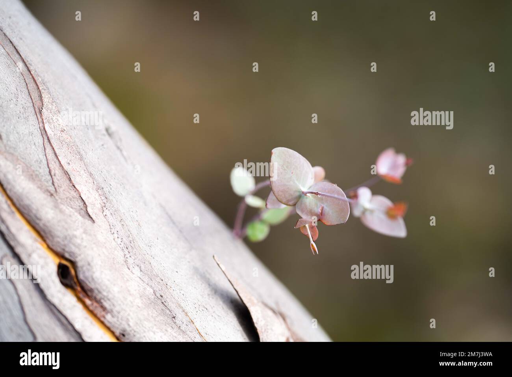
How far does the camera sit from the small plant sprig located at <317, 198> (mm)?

The small plant sprig located at <317, 198> sits about 257mm away.

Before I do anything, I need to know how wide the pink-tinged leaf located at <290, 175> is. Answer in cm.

Approximately 2.3cm.

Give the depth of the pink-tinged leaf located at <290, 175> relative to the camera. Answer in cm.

I'd say 25.3cm.

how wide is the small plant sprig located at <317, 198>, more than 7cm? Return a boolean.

False

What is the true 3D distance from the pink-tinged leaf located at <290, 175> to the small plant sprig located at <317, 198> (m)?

It comes to 0.020m.

